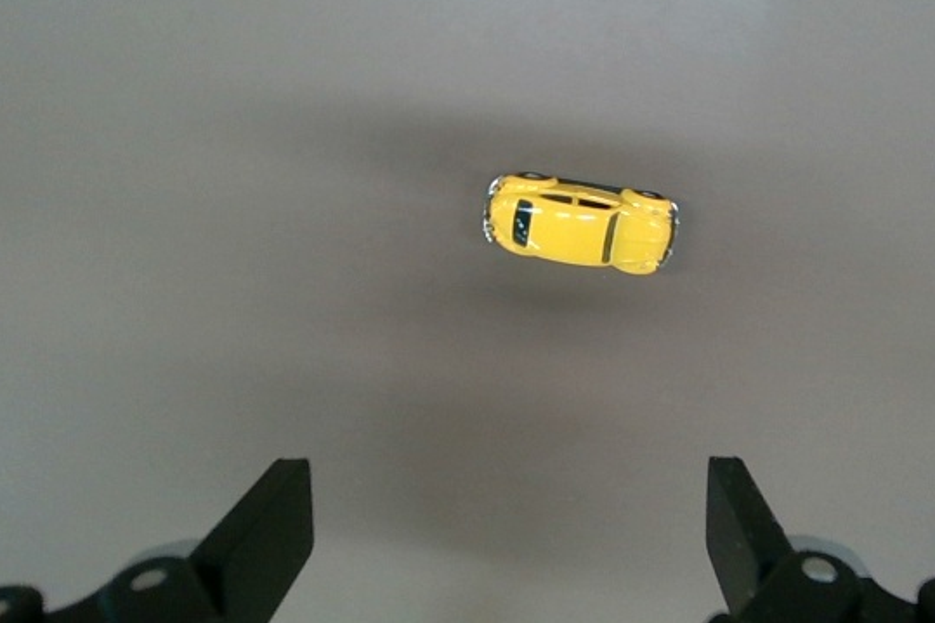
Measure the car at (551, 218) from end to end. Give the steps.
Actual size: about 10.9 cm
Edge pixels: (484, 208), (673, 238)
Apparent size = sqrt((673 - 484)^2 + (238 - 208)^2) = 191 px
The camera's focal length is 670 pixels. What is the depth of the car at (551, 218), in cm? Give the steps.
Depth = focal length * actual size / apparent size = 670 * 10.9 / 191 = 38.2 cm
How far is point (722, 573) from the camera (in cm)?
13.2
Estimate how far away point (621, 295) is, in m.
0.418
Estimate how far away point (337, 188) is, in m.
0.400
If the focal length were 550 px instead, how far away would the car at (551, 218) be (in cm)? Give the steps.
Depth = focal length * actual size / apparent size = 550 * 10.9 / 191 = 31.4 cm
